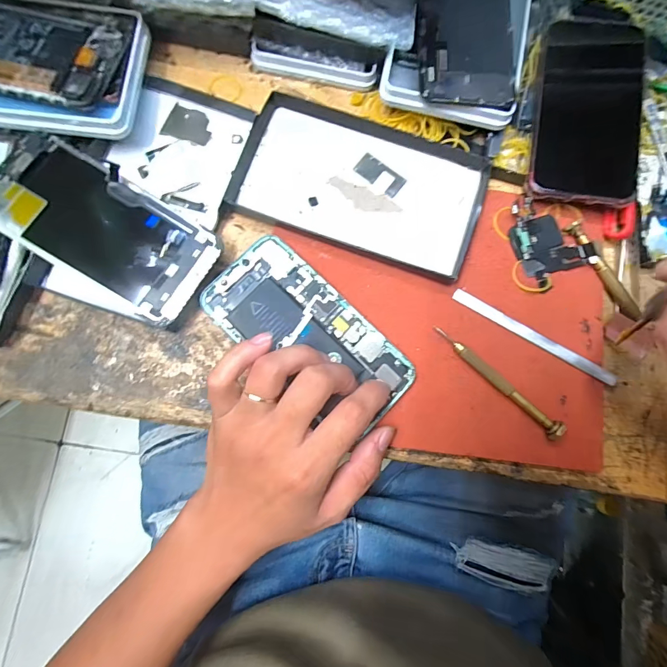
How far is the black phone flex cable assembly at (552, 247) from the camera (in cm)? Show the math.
Opposite edges: (524, 196), (569, 270)
Real size across the line of sight ≈ 6.6 cm
Apparent size = √((569 − 524)² + (270 − 196)²) = 87 px
Focal length ≈ 370 px
Depth = focal length × real size / apparent size = 370 × 6.6 / 87 = 28.1 cm
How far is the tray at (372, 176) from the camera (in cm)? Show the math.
Opposite edges: (245, 145), (476, 223)
Real size across the line of sight ≈ 18.3 cm
Apparent size = √((476 − 245)² + (223 − 145)²) = 244 px
Depth = focal length × real size / apparent size = 370 × 18.3 / 244 = 27.8 cm
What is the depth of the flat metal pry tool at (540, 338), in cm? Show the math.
Opposite edges: (454, 293), (616, 382)
Real size across the line of sight ≈ 13.6 cm
Apparent size = √((616 − 454)² + (382 − 293)²) = 185 px
Depth = focal length × real size / apparent size = 370 × 13.6 / 185 = 27.2 cm
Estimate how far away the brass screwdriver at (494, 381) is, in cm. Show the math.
Opposite edges: (438, 328), (559, 438)
Real size across the line of sight ≈ 11.6 cm
Apparent size = √((559 − 438)² + (438 − 328)²) = 164 px
Depth = focal length × real size / apparent size = 370 × 11.6 / 164 = 26.2 cm
